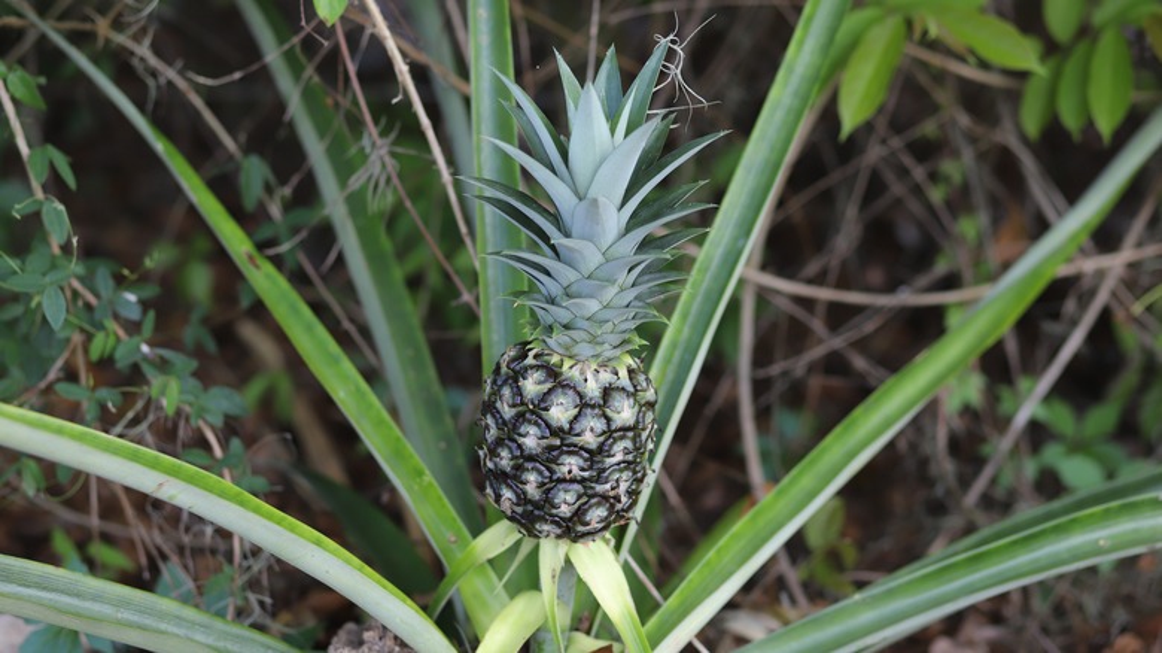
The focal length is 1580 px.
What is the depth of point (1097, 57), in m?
1.302
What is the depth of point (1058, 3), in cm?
134.0
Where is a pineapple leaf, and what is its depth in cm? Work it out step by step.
Position in the image: (538, 128)
Edge pixels: (499, 73), (571, 182)
Size in pixels = sqrt((571 - 499)^2 + (182 - 73)^2) = 131 px
Real size: about 7.9 cm
Depth = focal length * real size / size in pixels = 1580 * 7.9 / 131 = 95.3 cm
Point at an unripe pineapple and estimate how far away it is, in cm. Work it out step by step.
Position in the image: (583, 304)
Edge pixels: (556, 537), (614, 54)
Size in pixels = sqrt((614 - 556)^2 + (537 - 54)^2) = 486 px
Real size: about 29.9 cm
Depth = focal length * real size / size in pixels = 1580 * 29.9 / 486 = 97.2 cm
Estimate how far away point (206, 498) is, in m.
0.910
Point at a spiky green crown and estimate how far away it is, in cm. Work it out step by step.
Position in the image: (596, 210)
Edge pixels: (587, 357), (611, 49)
Size in pixels = sqrt((611 - 587)^2 + (357 - 49)^2) = 309 px
Real size: about 18.7 cm
Depth = focal length * real size / size in pixels = 1580 * 18.7 / 309 = 95.6 cm
